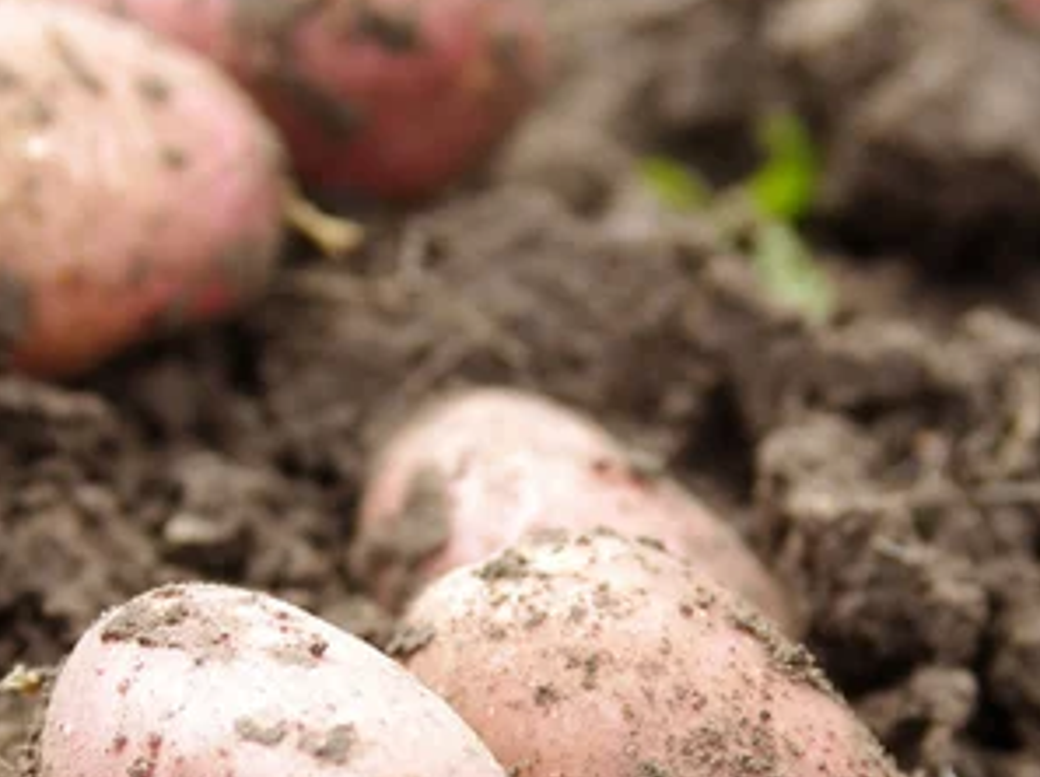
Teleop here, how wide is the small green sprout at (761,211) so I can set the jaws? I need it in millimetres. 21 mm
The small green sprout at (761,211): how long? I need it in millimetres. 40 mm
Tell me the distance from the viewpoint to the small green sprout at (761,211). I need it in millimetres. 630 mm
